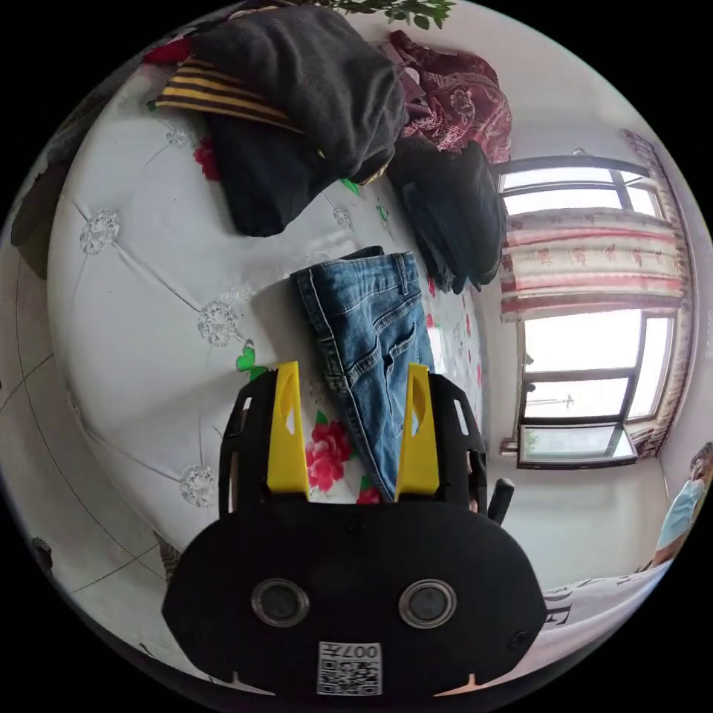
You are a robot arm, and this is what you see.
<question>Calculate the distance from the spot at (338, 523) to the spot at (392, 229). Give it in cm. Format: JSON</question>
<answer>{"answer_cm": 46.8}</answer>
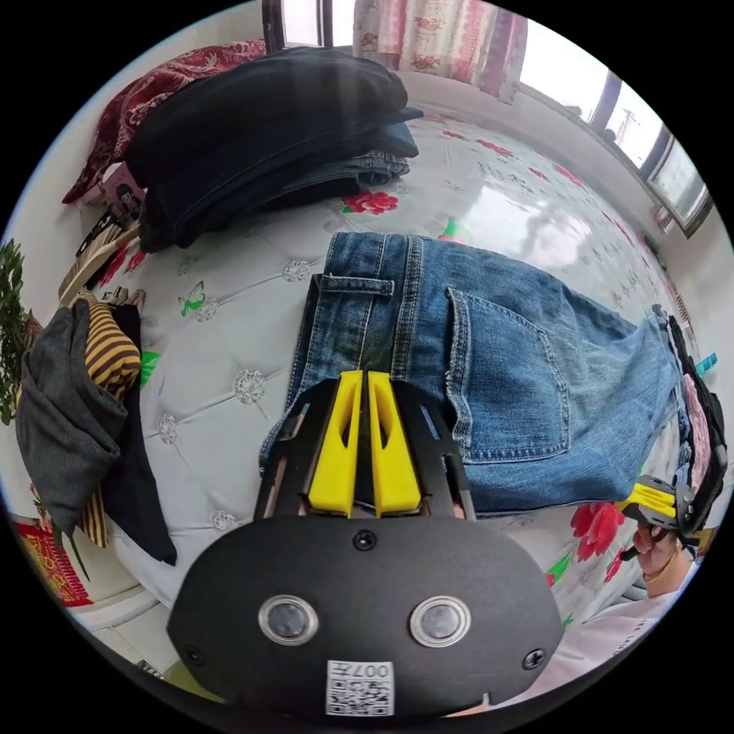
<question>Calculate the distance from the spot at (189, 403) to the spot at (284, 225). Give it in cm. Format: JSON</question>
<answer>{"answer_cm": 26.2}</answer>
